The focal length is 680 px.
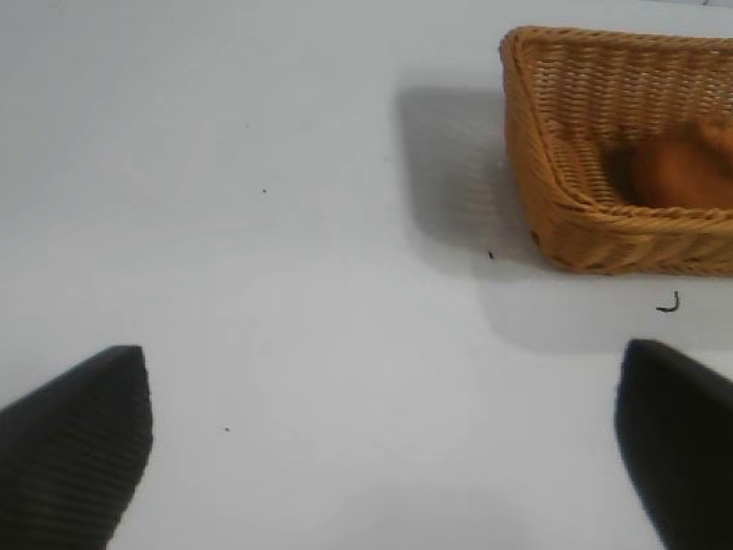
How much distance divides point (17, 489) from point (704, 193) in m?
0.480

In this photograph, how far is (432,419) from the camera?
39.1cm

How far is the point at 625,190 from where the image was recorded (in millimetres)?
502

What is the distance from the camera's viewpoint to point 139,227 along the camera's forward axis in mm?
454

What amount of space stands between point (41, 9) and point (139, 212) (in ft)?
0.819

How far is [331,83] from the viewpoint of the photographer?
1.845 feet

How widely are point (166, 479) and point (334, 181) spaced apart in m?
0.237

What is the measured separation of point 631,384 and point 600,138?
46.1cm

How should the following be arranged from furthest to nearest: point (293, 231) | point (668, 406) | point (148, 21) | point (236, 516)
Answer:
point (148, 21), point (293, 231), point (236, 516), point (668, 406)

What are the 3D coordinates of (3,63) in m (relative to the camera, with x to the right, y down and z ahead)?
(-0.283, -0.165, 0.537)

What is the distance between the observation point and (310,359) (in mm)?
407

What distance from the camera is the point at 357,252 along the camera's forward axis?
460 mm

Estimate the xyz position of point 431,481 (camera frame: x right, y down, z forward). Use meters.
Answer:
(0.035, 0.111, 0.369)

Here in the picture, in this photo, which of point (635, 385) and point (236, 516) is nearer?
point (635, 385)

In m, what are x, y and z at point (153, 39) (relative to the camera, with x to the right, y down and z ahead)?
(-0.178, -0.198, 0.571)

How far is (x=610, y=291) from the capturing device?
0.459m

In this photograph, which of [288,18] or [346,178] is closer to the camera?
[346,178]

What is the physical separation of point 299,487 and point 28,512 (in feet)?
0.935

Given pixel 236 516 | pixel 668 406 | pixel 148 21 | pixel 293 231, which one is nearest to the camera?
pixel 668 406

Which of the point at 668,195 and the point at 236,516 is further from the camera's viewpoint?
the point at 668,195

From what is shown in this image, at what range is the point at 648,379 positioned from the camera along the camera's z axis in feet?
0.364

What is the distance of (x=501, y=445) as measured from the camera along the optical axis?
386 mm

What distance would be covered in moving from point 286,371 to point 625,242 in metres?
0.212
